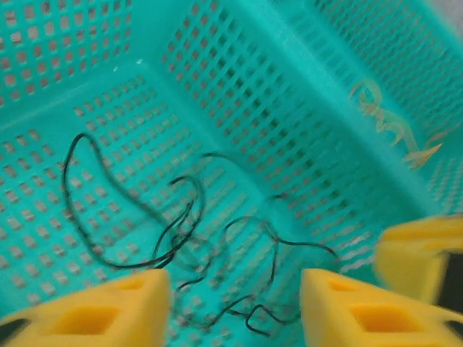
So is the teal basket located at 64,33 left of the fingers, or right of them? Left.
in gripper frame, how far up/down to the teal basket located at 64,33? 2.1 in up.
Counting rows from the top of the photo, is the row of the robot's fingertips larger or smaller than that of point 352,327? Smaller.
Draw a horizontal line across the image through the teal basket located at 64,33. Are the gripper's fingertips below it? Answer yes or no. Yes.
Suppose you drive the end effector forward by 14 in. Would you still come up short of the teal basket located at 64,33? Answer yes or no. No.
